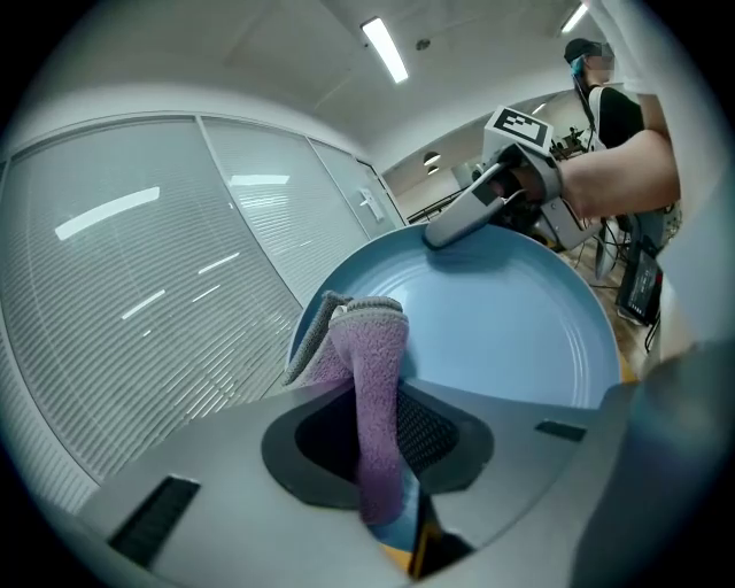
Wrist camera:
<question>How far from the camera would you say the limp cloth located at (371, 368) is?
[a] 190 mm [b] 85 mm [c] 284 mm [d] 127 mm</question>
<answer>b</answer>
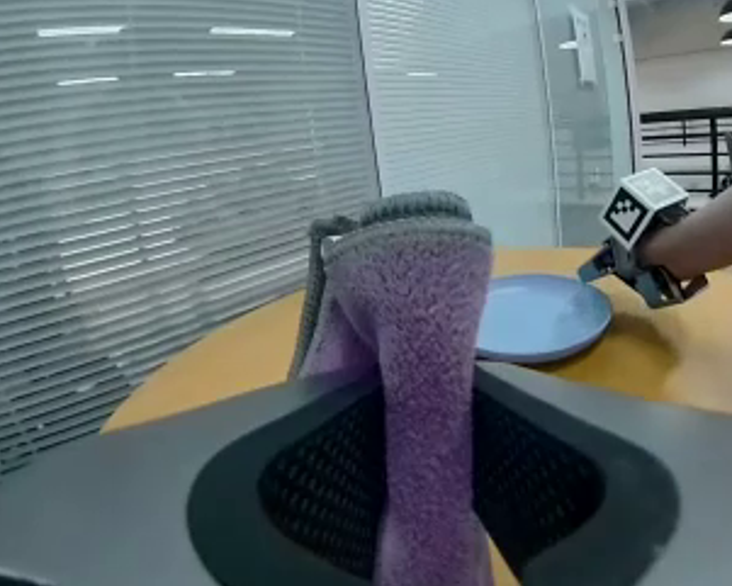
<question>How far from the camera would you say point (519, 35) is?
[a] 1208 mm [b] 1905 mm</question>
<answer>a</answer>
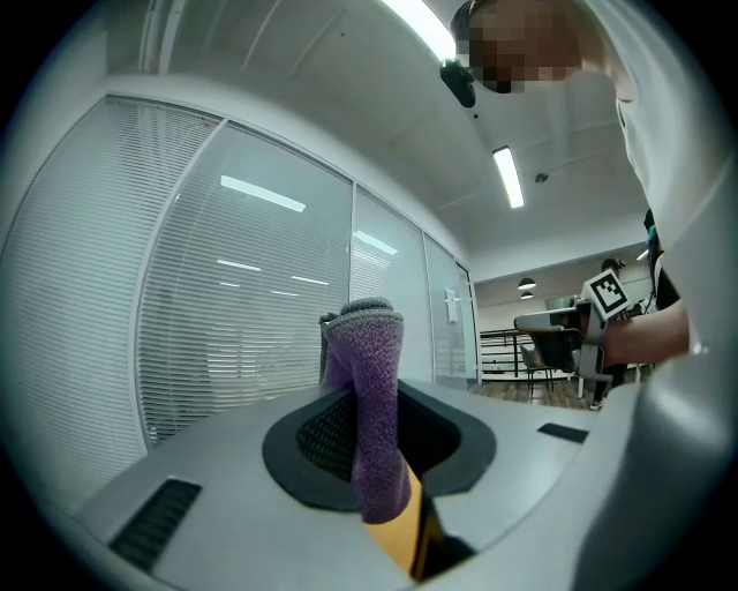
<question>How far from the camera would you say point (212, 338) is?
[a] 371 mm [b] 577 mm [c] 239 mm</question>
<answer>b</answer>
